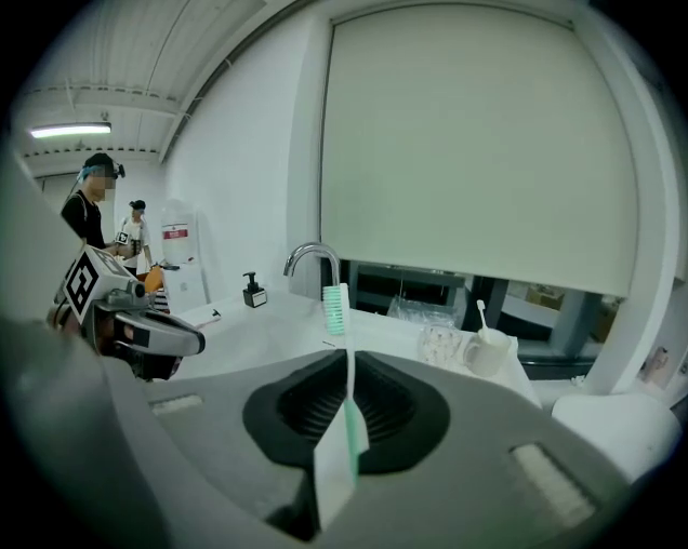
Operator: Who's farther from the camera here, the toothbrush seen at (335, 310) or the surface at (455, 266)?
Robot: surface at (455, 266)
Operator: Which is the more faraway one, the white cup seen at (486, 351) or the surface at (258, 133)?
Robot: surface at (258, 133)
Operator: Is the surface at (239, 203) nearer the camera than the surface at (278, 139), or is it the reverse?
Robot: surface at (278, 139)
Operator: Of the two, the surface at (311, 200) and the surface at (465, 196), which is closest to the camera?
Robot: surface at (465, 196)
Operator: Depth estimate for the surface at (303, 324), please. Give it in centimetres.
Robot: 51.9
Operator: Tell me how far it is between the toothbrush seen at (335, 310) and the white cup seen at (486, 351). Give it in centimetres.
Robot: 38.3
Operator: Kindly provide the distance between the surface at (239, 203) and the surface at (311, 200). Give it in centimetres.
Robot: 38.1
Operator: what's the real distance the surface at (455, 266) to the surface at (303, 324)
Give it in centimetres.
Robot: 56.7
